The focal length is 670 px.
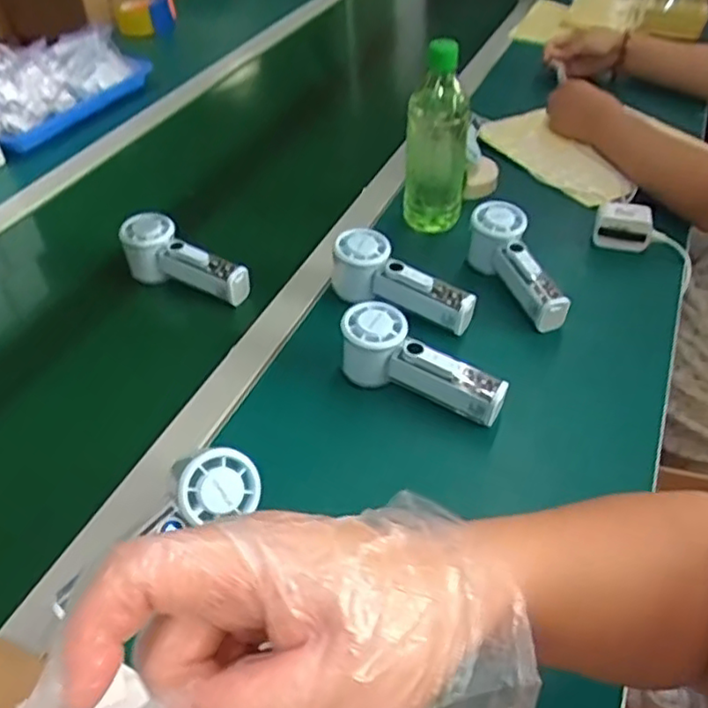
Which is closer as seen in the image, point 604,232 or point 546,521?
point 546,521

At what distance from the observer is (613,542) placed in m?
0.305

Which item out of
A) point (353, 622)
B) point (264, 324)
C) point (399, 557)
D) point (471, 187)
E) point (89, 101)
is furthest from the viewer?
point (89, 101)

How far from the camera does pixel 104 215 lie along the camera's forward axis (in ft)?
3.658

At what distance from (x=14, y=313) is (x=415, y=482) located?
704 millimetres

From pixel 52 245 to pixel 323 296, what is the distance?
1.901 feet

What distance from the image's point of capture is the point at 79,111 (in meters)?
1.052

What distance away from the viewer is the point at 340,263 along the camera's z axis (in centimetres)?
68.2

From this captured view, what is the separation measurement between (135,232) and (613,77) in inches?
34.25

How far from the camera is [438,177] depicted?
2.518 ft

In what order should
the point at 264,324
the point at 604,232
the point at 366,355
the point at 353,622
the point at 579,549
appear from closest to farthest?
the point at 353,622 < the point at 579,549 < the point at 366,355 < the point at 264,324 < the point at 604,232

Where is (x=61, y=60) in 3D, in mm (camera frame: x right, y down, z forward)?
(-474, -476, 1082)

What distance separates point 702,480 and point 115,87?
107.3cm

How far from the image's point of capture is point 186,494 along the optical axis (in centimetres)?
45.3

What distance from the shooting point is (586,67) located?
1.051 m

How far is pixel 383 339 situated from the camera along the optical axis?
563 mm

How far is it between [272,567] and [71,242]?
100.6 cm

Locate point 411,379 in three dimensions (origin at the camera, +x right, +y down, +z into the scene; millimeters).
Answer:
(49, 21, 568)

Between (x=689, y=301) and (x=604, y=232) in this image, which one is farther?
(x=689, y=301)

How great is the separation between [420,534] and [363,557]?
32 mm

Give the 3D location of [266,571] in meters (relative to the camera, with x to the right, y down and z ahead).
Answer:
(-0.025, 0.063, 0.194)

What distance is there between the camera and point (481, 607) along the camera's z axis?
22.4 cm
